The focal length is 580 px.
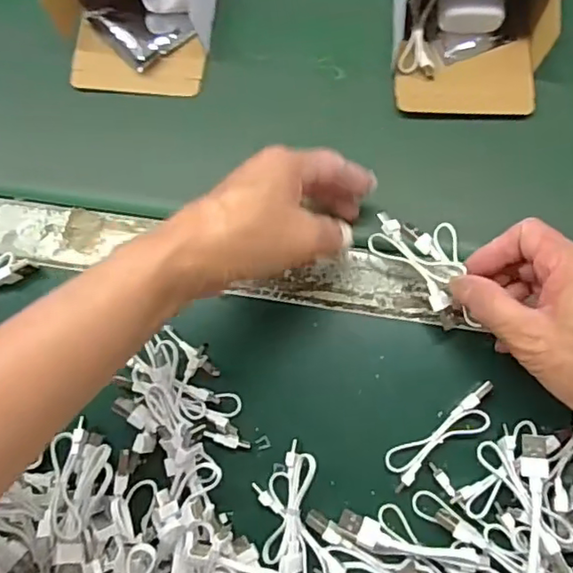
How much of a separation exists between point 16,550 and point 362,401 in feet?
0.67

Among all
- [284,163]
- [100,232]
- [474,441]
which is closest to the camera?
[284,163]

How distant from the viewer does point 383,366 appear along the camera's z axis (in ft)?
1.15

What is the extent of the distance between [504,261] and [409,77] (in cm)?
16.4

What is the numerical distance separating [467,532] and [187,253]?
213 mm

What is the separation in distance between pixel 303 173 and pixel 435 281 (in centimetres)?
10.2

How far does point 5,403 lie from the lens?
0.21 meters

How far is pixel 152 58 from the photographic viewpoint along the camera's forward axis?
0.42 meters

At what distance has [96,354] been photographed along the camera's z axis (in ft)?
0.78

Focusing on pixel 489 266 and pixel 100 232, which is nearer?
pixel 489 266

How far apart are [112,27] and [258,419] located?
0.30 meters

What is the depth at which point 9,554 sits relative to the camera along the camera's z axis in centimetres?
31.7

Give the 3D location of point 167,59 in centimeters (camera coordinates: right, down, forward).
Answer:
(-8.6, -16.6, 41.9)

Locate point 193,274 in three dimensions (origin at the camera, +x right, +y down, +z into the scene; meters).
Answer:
(-0.040, -0.006, 0.255)

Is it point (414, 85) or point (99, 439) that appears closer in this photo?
point (99, 439)

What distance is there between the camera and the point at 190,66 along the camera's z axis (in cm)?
41.8

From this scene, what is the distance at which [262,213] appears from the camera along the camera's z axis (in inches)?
10.50

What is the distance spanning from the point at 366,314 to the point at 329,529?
0.13 m

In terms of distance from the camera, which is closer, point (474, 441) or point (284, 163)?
point (284, 163)

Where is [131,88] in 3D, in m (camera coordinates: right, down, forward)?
(-0.110, -0.143, 0.417)

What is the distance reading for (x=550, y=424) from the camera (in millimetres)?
329

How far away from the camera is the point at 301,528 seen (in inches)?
12.78

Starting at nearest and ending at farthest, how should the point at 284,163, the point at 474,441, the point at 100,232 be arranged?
1. the point at 284,163
2. the point at 474,441
3. the point at 100,232
